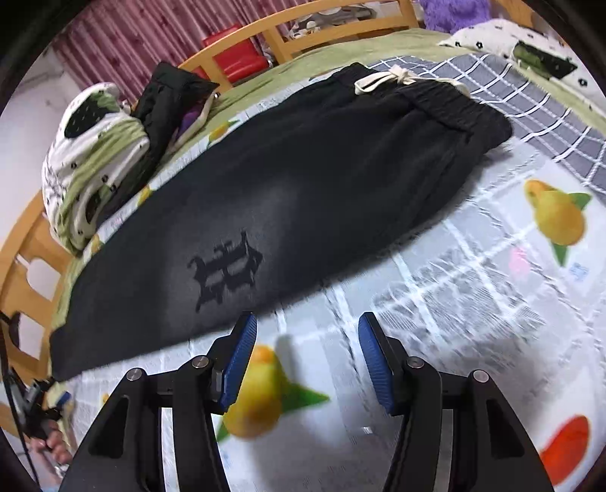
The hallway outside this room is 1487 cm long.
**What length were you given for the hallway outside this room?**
1487 cm

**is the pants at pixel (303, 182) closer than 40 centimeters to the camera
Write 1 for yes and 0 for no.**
1

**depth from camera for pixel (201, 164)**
Roughly 34.6 centimeters

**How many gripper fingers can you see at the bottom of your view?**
There are two gripper fingers.

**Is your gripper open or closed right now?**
It is open

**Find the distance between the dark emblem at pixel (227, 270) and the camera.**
Roughly 16.8 centimeters

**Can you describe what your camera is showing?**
A pair of black pants with a pale drawstring lies on a lace-patterned cloth with fruit prints, with bundled fabric and wooden rails behind it and two black gripper fingers in front.

